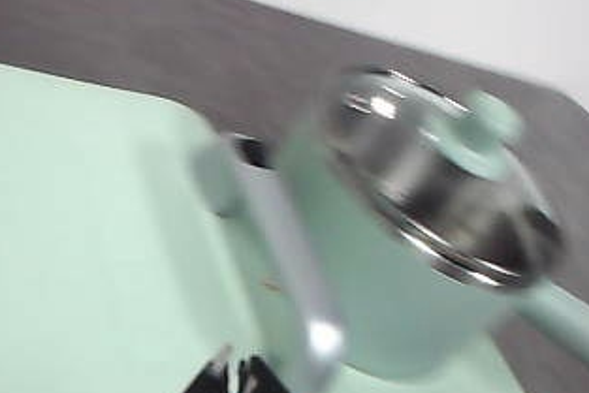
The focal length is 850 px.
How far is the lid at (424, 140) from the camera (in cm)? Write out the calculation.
Real span ≈ 14.5 cm
Edge pixels: (356, 72), (550, 266)
Apparent span = √((550 − 356)² + (266 − 72)²) = 274 px
Depth = focal length × real span ÷ apparent span = 850 × 14.5 ÷ 274 = 45.0 cm
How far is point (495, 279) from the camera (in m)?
0.405
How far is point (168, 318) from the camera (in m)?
0.354
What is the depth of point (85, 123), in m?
0.422
